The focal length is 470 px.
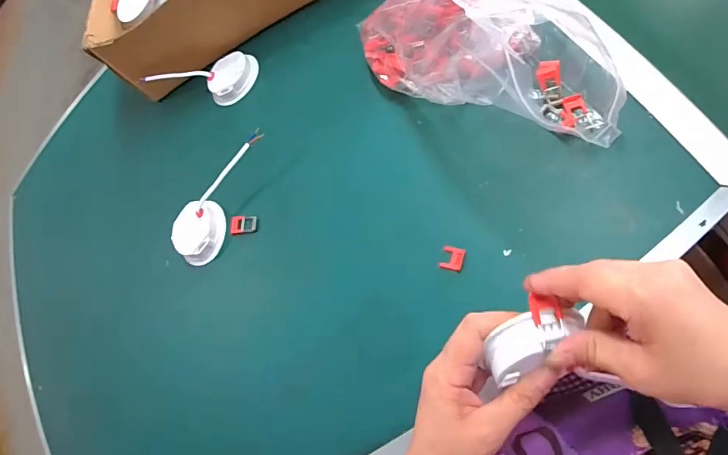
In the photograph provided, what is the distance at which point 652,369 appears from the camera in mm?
186

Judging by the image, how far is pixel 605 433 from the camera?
1.114 feet

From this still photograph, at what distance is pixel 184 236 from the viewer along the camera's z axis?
492 millimetres

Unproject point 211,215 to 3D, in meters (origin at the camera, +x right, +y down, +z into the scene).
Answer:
(-0.166, -0.010, 0.487)

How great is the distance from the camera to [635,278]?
19.2 centimetres

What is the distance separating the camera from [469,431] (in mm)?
251

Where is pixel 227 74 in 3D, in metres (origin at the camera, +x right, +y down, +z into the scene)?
(-0.178, -0.180, 0.540)

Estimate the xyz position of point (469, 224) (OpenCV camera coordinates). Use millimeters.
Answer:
(88, -2, 385)

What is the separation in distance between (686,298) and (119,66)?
62.6 cm

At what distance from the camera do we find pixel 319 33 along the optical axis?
526 mm

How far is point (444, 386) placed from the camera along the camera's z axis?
10.23 inches

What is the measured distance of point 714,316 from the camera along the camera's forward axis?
16.9cm

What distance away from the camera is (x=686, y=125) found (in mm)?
324
